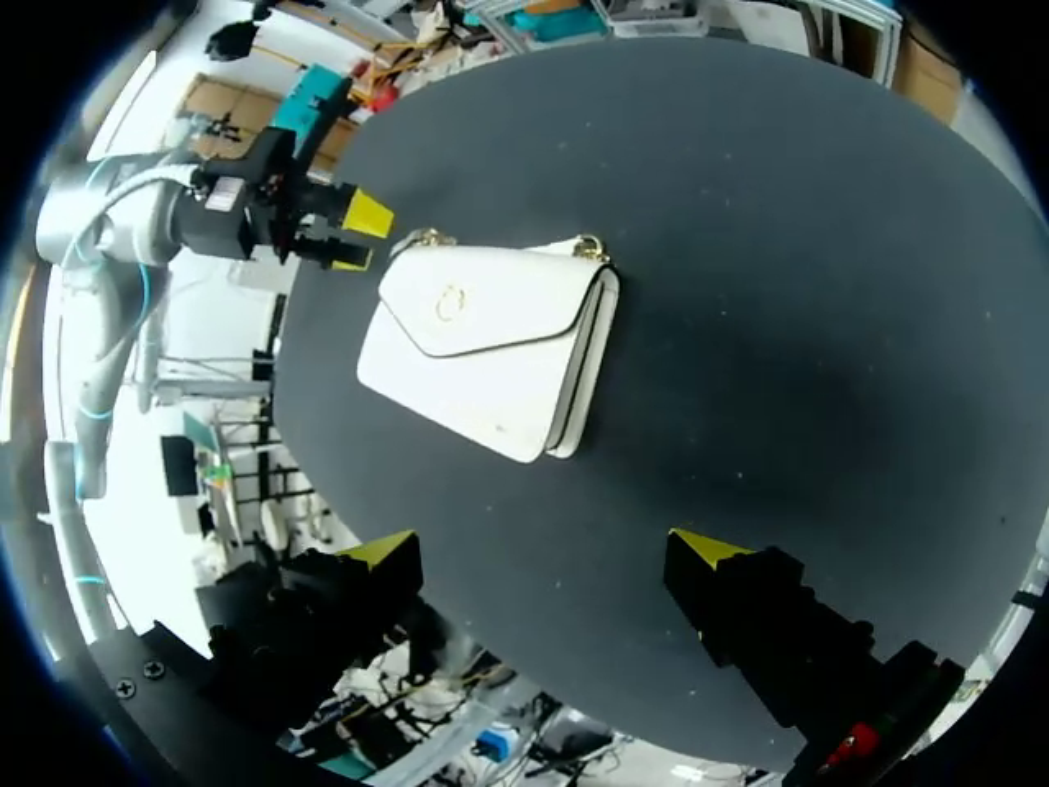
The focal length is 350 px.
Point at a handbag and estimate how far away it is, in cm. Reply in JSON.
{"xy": [485, 340], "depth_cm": 21.7}
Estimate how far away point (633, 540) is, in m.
0.228
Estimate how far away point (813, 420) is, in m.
0.169
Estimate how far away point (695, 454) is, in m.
0.208
